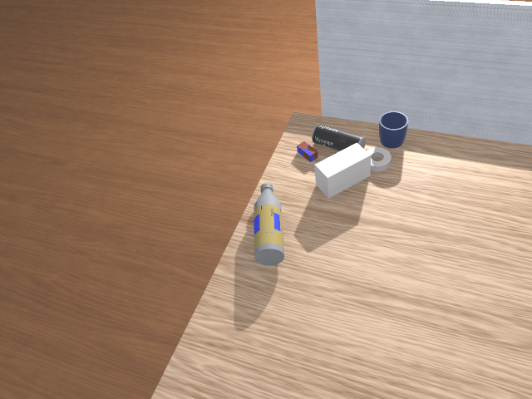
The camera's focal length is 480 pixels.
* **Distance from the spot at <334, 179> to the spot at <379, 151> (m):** 0.174
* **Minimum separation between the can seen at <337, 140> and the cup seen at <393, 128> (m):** 0.041
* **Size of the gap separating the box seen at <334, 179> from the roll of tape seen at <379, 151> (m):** 0.010
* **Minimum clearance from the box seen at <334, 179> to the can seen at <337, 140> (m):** 0.010
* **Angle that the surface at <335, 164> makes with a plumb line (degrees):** 90
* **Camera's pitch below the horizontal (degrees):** 49
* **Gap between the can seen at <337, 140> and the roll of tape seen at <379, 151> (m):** 0.012
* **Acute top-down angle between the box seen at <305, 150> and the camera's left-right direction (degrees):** 53
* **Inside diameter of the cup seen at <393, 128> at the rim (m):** 0.064
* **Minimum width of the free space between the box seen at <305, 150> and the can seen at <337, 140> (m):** 0.017
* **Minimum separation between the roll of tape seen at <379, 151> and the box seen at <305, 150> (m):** 0.118
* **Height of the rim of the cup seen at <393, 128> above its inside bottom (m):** 0.062
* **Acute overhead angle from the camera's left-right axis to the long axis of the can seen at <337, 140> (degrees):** 31
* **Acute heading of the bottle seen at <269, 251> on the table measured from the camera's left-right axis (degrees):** 88
